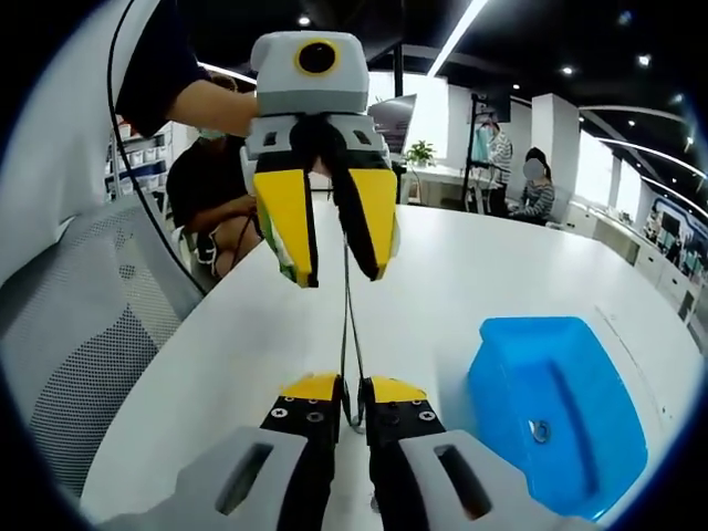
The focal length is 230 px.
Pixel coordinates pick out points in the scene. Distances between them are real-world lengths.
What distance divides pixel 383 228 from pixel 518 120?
15.905 feet

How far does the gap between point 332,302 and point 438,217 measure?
0.416 metres

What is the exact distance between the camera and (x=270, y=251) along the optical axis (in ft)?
1.158

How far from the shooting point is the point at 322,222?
0.478 m

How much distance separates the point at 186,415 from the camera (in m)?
0.112

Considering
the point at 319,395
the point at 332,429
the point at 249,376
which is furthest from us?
the point at 249,376

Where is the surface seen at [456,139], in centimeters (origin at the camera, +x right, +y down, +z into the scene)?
(178.9, -230.8, 340.5)

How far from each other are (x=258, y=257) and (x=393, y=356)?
25.2cm

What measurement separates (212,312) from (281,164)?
201 millimetres

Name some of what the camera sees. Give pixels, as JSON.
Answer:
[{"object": "tweezers", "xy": [344, 354]}]

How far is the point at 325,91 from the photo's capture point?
0.387 feet

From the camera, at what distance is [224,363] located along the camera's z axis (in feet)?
0.536

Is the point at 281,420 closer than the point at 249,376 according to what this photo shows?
Yes

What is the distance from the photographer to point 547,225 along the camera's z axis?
1.420m

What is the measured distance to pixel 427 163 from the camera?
270.8cm

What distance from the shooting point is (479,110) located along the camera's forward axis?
1.306m

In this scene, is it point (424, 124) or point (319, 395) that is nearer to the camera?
point (319, 395)

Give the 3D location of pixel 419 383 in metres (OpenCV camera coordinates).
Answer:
(0.049, 0.086, 0.158)
